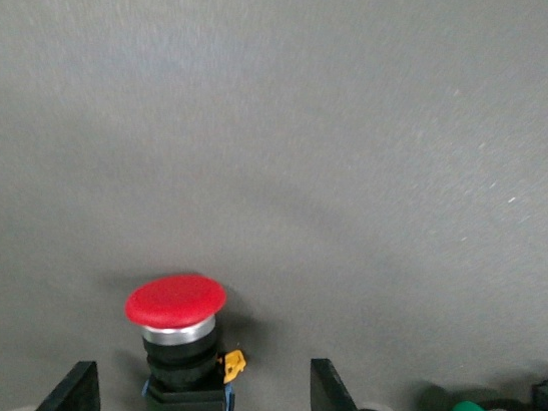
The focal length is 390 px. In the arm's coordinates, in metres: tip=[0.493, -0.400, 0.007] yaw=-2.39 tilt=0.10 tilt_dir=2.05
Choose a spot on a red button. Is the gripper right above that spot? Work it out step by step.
Red button: pixel (178, 367)
Where the gripper would land: (206, 387)
Offset right in the picture ≈ -0.008 m
Offset up in the picture ≈ 0.021 m
Picture right, in the arm's axes = (cos(yaw), sin(yaw)) = (cos(-2.39), sin(-2.39)) = (-0.731, -0.683)
Picture up, in the arm's axes = (-sin(yaw), cos(yaw)) = (0.683, -0.731)
Move = offset right × picture right + offset up × picture up = -0.008 × (-0.731, -0.683) + 0.021 × (0.683, -0.731) = (0.020, -0.010) m
Goal = tip + move = (0.493, -0.400) + (0.020, -0.010) = (0.513, -0.410) m
Distance to move = √(0.020² + (-0.010)²) = 0.022 m
Lined up (within 0.02 m)? 0.022 ≥ 0.02, so no
